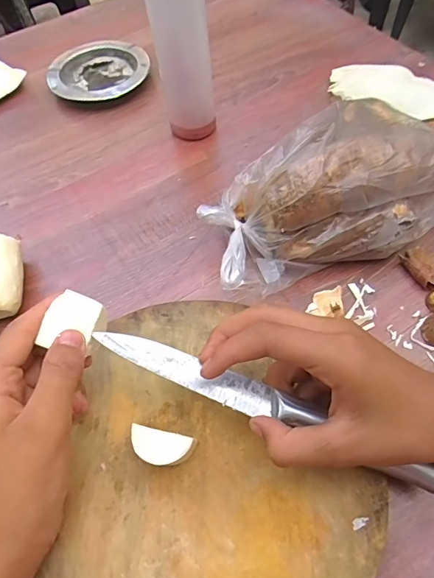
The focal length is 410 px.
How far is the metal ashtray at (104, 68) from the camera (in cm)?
46.7
